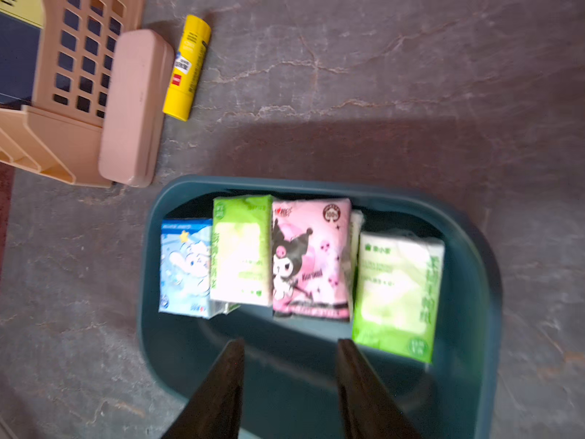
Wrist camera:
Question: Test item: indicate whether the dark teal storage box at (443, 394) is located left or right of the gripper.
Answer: Right.

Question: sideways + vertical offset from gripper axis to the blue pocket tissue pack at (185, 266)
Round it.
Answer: 8 centimetres left / 3 centimetres down.

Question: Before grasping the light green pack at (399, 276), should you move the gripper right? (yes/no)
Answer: Yes.

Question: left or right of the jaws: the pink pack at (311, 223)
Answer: Right.

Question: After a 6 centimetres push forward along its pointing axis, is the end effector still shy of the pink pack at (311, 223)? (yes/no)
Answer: Yes.

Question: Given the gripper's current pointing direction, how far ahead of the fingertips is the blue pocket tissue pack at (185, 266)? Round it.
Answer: 10 centimetres.

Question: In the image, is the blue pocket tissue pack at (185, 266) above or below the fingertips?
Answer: Above.

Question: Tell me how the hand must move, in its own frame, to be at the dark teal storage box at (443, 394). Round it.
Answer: 10 centimetres right / 8 centimetres down / 3 centimetres forward.

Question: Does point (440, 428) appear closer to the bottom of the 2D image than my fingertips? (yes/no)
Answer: Yes.

